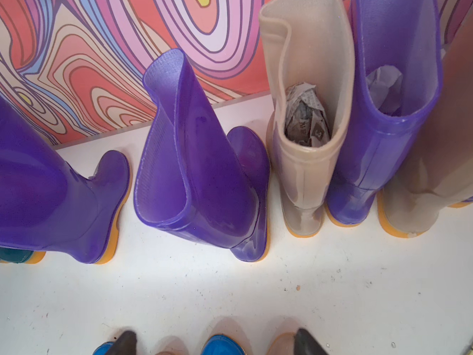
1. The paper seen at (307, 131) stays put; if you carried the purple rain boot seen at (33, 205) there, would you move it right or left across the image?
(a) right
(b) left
a
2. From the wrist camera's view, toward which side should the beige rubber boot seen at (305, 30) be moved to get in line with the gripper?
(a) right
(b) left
b
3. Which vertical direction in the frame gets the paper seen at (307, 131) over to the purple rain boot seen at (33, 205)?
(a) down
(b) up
a
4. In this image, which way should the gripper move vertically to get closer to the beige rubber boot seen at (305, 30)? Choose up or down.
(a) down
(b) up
b
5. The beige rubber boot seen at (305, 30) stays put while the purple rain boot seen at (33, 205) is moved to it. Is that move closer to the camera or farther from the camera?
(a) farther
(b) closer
b
